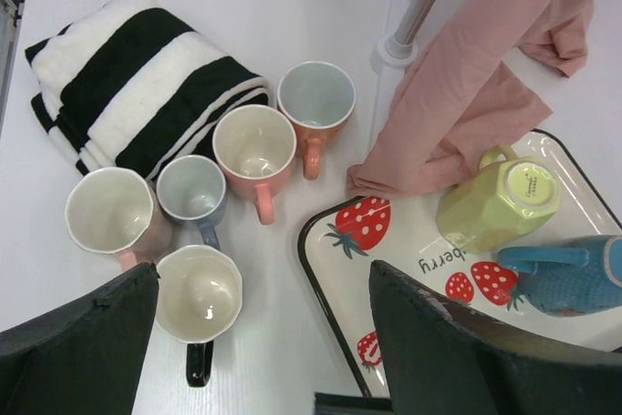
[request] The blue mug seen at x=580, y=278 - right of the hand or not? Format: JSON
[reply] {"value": true}
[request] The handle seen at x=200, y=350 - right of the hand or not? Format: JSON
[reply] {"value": false}
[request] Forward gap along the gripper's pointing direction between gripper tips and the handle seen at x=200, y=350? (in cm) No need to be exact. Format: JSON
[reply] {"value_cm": 5}
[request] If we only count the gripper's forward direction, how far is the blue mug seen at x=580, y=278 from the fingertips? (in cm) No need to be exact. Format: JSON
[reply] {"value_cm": 11}
